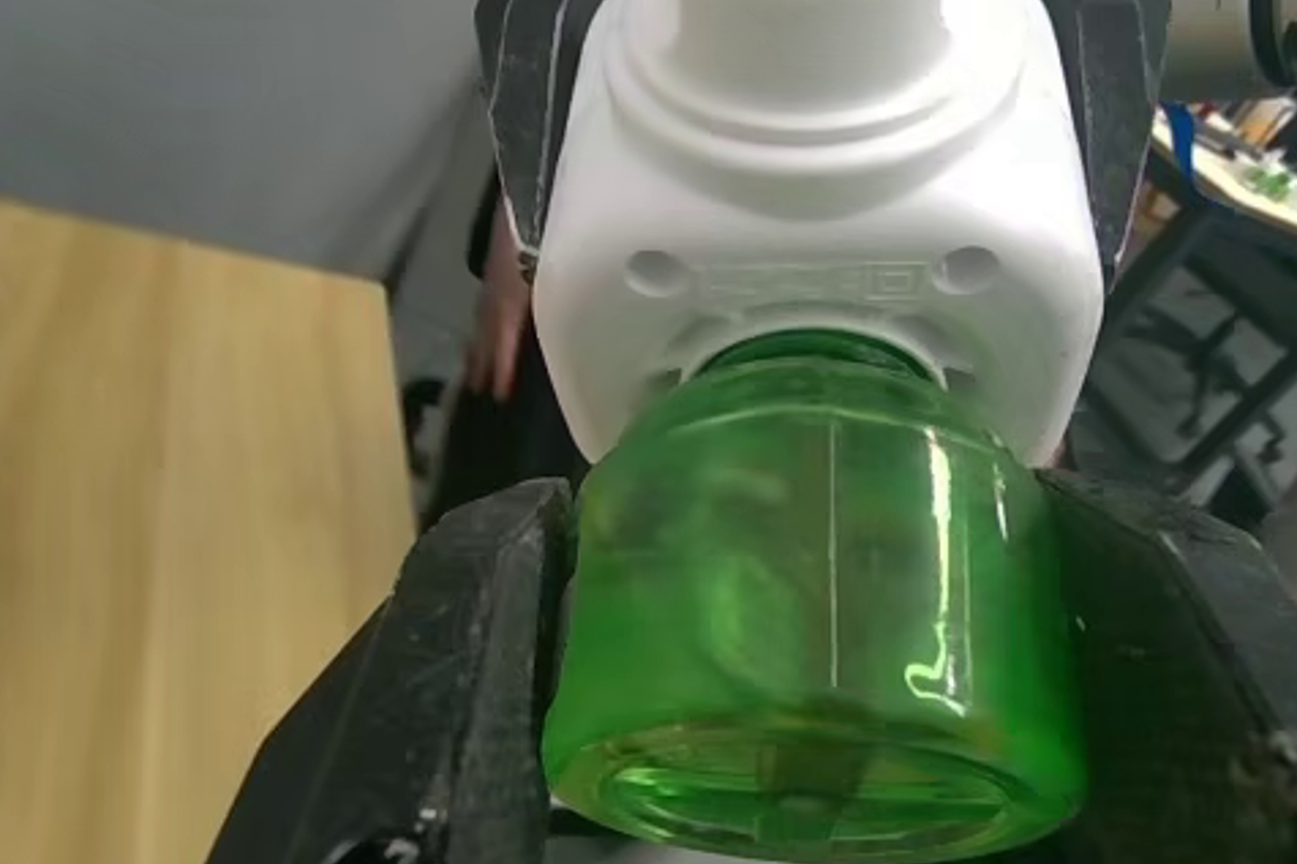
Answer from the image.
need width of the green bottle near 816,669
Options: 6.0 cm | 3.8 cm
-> 3.8 cm
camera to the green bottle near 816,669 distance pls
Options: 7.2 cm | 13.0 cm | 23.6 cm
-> 7.2 cm
